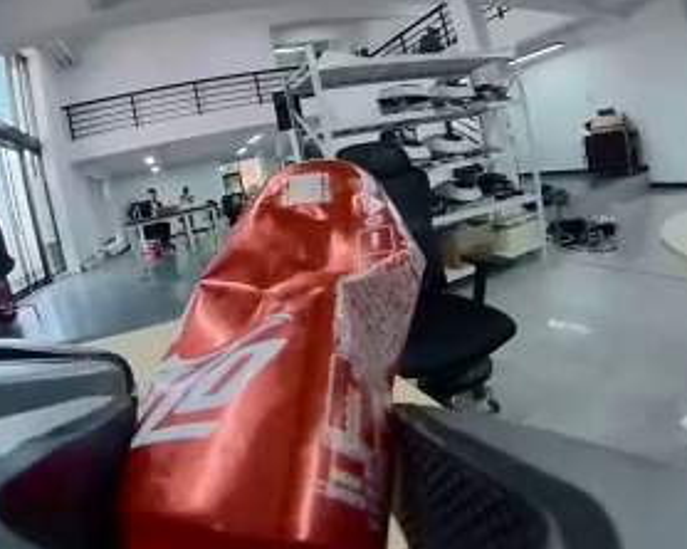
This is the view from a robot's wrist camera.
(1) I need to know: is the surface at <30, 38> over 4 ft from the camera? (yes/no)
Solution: yes
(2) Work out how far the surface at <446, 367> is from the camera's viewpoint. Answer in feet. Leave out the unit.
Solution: 3.7
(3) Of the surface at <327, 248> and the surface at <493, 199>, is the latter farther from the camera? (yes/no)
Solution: yes
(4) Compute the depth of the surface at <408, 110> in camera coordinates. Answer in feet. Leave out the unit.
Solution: 8.1
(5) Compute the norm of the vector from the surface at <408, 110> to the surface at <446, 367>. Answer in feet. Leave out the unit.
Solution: 6.4
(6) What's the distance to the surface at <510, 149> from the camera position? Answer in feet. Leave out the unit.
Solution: 10.1
